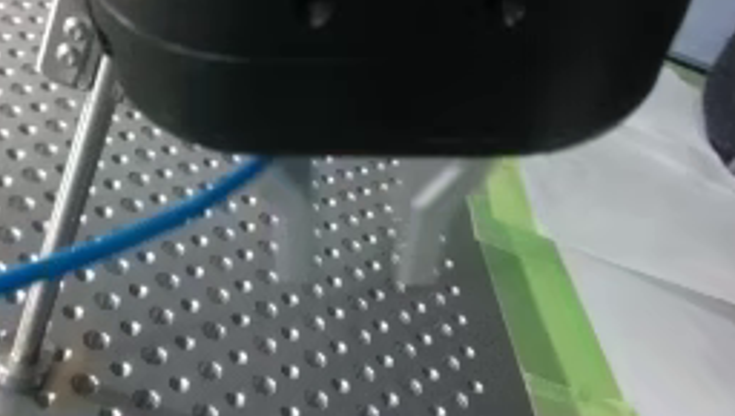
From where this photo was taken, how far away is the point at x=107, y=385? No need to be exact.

0.27 metres.

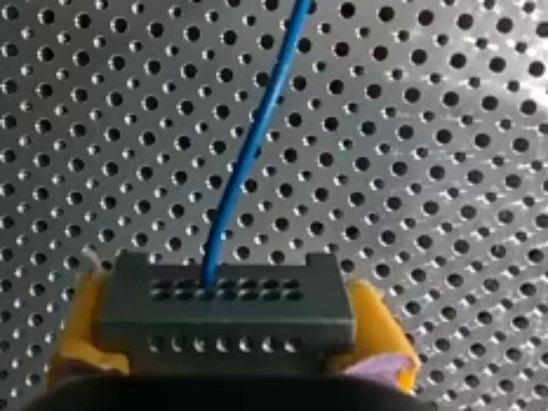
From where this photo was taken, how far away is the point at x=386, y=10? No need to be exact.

0.38 metres.

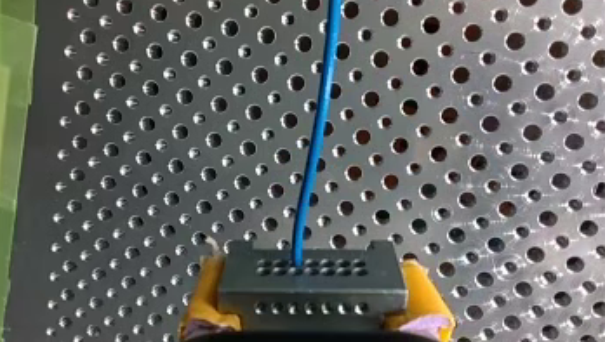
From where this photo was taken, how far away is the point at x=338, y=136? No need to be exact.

0.28 metres.

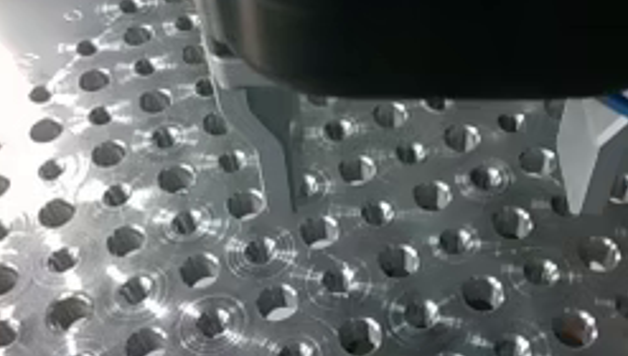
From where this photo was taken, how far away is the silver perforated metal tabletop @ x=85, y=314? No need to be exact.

0.18 metres.

